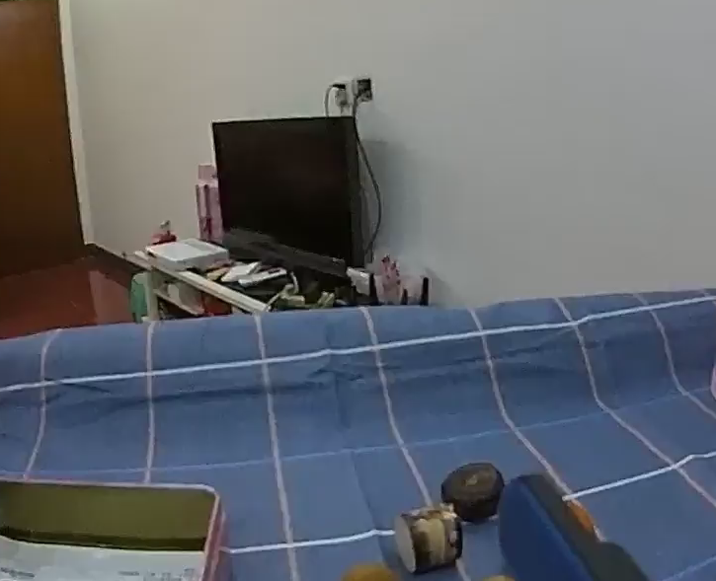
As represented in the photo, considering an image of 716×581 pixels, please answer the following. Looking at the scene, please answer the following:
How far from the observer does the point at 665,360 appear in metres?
0.49

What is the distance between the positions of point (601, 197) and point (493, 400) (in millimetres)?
955

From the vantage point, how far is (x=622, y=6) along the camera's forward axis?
3.584 ft

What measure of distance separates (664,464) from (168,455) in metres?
0.35

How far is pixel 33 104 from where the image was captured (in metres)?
3.78

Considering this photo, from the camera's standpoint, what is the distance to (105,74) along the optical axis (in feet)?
11.27

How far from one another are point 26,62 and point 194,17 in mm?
2101

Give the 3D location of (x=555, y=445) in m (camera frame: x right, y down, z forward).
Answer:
(0.146, 0.109, 0.412)

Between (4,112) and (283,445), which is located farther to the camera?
(4,112)

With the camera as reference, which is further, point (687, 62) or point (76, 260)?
point (76, 260)

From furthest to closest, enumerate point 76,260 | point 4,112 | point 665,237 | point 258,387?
point 76,260 → point 4,112 → point 665,237 → point 258,387

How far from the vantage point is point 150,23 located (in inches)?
110.56

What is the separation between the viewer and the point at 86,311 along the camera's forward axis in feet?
10.28

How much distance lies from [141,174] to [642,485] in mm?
3357

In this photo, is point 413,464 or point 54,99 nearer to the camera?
point 413,464

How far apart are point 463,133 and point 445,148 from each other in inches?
2.93

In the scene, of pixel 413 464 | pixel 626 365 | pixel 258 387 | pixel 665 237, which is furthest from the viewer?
pixel 665 237

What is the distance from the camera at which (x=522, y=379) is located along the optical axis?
47.5 cm

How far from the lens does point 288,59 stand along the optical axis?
2.01 metres

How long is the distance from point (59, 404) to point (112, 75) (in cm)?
349.4

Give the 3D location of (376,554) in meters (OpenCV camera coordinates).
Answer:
(0.014, 0.144, 0.310)

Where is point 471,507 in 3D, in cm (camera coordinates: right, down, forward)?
(7.0, 12.5, 33.3)

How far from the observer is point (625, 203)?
1.21 metres
